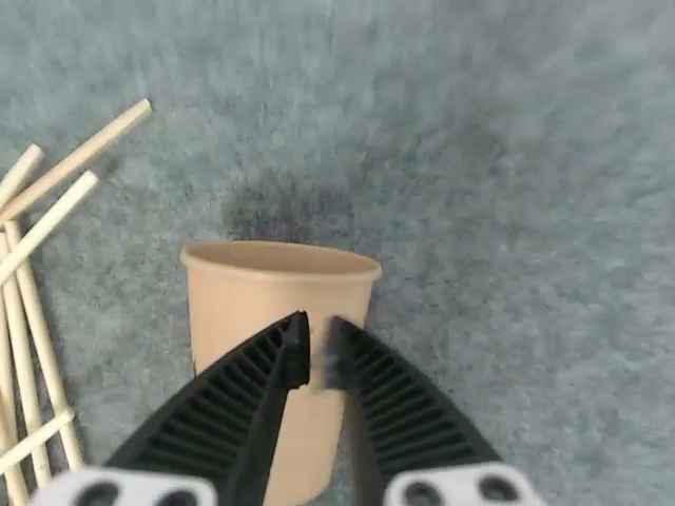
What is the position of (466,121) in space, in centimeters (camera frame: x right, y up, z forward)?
(5.7, 6.3, 22.7)

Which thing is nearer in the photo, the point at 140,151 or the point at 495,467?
the point at 495,467

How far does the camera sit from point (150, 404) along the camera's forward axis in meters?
0.219

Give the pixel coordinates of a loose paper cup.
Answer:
(276, 317)

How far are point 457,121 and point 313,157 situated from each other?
7.1cm

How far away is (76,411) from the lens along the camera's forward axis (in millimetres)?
217

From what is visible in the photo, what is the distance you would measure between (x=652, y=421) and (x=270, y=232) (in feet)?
0.686

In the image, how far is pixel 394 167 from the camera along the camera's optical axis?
0.225m

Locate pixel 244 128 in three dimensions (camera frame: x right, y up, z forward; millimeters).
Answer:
(-48, 59, 221)

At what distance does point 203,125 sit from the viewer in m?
0.220

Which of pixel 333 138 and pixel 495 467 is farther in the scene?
pixel 333 138

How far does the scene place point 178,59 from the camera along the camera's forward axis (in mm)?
220

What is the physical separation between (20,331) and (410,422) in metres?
0.197

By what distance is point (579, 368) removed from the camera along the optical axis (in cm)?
23.2

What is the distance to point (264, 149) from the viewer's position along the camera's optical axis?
222mm

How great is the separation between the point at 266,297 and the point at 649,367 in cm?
20.2

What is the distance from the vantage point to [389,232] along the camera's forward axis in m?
0.225
